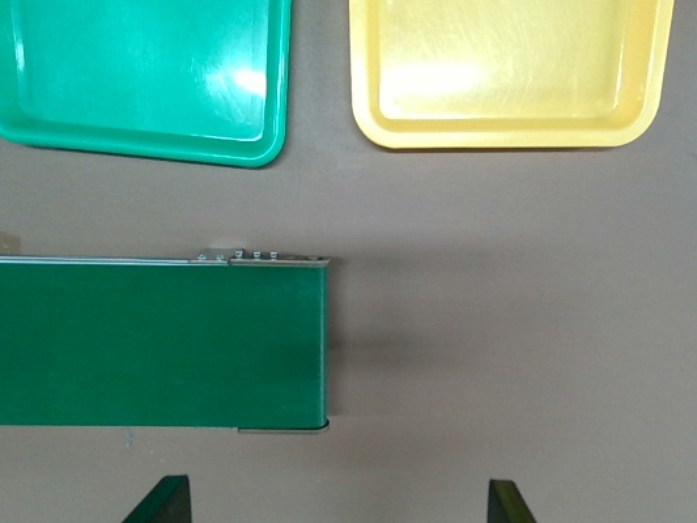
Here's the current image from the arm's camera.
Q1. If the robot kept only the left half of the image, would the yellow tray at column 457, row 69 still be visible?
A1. No

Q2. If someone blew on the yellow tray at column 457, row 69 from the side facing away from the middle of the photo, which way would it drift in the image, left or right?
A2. Left

